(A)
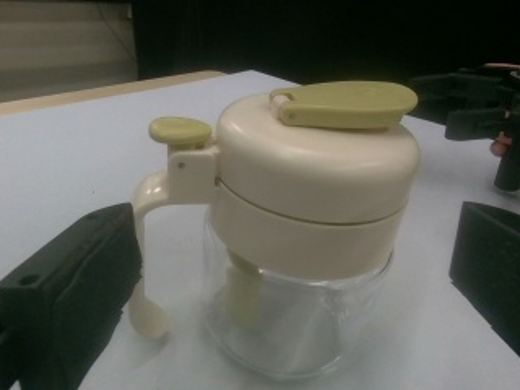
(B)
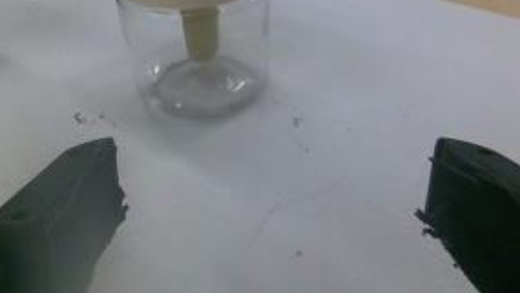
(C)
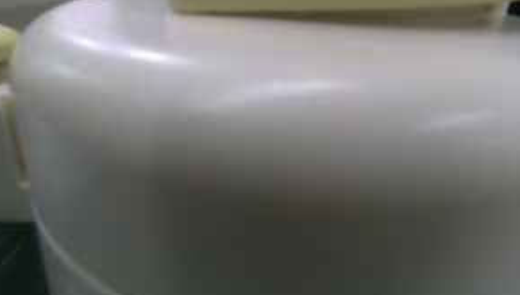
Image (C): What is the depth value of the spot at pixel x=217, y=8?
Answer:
Maybe 2.4 inches.
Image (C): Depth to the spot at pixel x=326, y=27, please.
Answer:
Approximately 2.3 inches.
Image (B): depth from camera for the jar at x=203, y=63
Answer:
Estimated at 8.4 inches.
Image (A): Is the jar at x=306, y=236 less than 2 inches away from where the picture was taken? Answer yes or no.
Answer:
No
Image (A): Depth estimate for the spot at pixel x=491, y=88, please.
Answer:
Depth: 12.5 inches.
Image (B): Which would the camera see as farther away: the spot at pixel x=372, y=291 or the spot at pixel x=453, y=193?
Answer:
My answer is the spot at pixel x=372, y=291.
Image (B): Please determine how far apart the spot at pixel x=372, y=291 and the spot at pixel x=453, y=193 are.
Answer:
3.2 inches or so.
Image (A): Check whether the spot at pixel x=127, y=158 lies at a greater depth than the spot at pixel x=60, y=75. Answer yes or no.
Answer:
No
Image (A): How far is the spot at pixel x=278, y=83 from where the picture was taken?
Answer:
24.2 inches, roughly.
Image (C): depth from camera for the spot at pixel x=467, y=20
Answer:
About 2.3 inches.
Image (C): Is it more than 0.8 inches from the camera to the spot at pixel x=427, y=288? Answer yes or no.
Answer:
Yes
